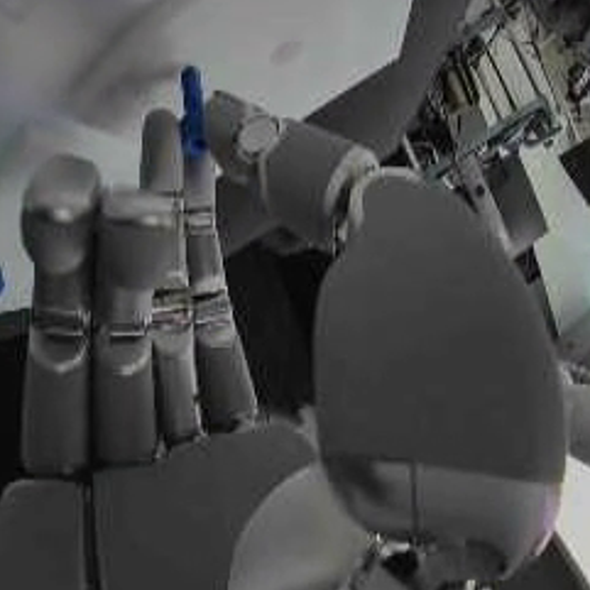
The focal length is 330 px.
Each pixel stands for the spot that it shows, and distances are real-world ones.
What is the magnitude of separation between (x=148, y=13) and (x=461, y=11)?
234 millimetres

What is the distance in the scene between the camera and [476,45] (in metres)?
1.027

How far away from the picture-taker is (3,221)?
0.125m

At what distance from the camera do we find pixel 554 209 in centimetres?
263.3

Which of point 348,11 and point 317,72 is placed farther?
point 317,72

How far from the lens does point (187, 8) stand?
0.276 feet

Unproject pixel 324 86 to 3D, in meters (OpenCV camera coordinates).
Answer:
(0.021, -0.110, 0.199)

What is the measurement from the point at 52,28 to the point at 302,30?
10.5 centimetres

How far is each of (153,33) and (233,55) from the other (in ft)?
0.132

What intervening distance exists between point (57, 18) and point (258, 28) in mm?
76

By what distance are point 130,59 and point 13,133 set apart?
0.052 metres

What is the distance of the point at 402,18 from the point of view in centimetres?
16.6

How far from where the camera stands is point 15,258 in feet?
0.542

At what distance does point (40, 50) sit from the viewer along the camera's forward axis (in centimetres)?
6.8

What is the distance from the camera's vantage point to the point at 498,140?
3.962 ft

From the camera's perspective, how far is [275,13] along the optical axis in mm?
109

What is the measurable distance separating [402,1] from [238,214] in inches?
11.81

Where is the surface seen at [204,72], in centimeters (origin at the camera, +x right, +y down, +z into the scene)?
(-3.7, -7.4, 11.9)

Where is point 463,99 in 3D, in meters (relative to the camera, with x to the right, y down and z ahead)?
(0.735, -0.636, 1.193)
